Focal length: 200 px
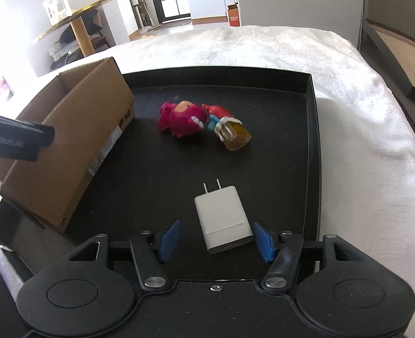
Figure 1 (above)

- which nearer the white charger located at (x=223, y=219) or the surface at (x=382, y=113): The white charger located at (x=223, y=219)
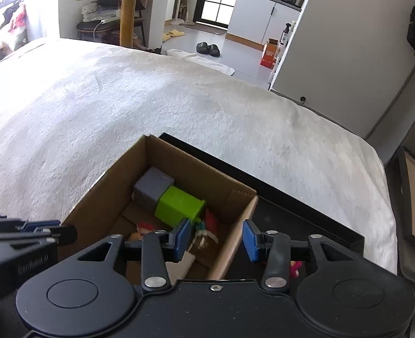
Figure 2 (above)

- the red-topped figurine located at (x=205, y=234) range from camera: 232 millimeters
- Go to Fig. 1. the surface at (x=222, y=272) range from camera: 139 millimeters
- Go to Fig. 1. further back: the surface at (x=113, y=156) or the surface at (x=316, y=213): The surface at (x=113, y=156)
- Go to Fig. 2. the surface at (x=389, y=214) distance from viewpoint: 347 millimeters
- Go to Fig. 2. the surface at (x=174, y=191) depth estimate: 244 millimeters
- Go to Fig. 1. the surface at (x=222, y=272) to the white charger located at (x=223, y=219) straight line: 43 millimeters
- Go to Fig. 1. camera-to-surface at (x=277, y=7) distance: 1018 millimeters
